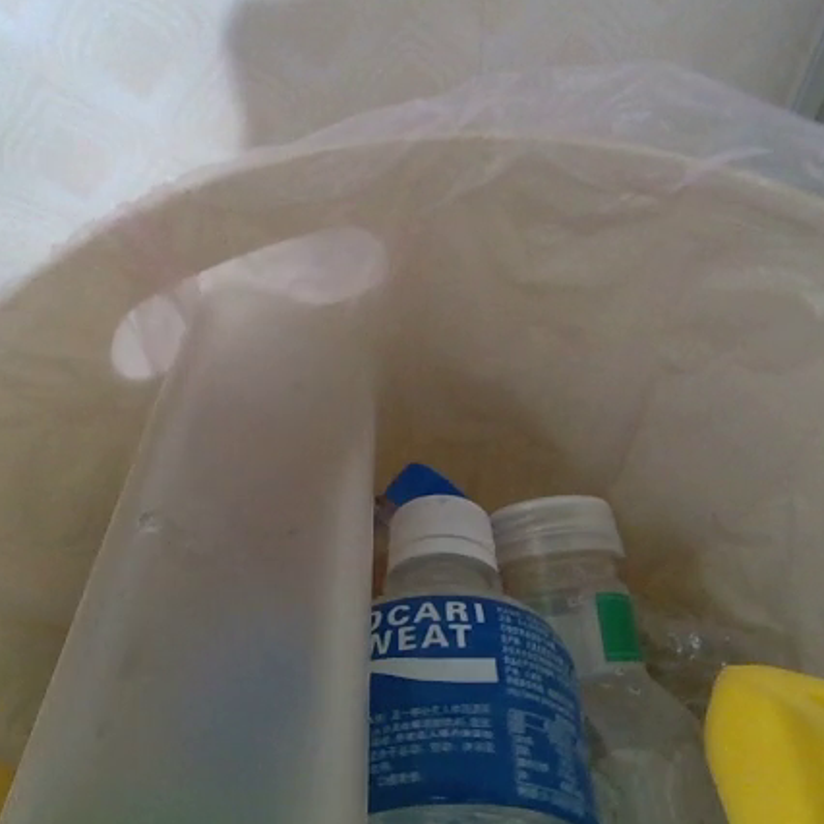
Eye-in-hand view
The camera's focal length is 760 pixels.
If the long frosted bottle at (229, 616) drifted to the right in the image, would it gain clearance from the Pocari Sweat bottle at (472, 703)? no
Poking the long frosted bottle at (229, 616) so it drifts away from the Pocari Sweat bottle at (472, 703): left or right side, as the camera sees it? right
